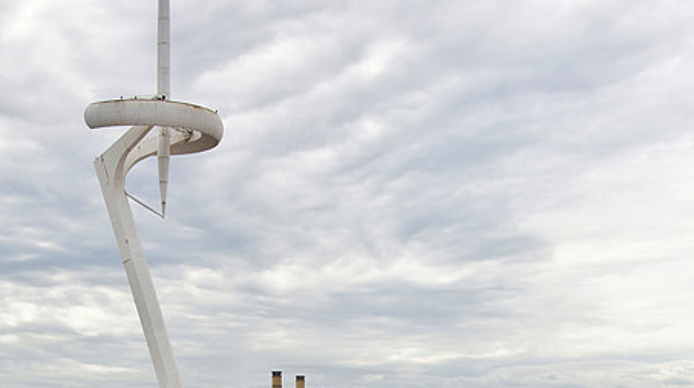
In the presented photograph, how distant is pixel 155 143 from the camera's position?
67636 millimetres

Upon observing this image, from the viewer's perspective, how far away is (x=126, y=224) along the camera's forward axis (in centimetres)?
6752

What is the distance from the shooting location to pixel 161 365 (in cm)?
6774

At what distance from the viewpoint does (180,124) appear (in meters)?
63.0

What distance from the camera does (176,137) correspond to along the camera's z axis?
2613 inches

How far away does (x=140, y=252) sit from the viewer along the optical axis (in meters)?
67.3

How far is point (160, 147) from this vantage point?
6588 cm
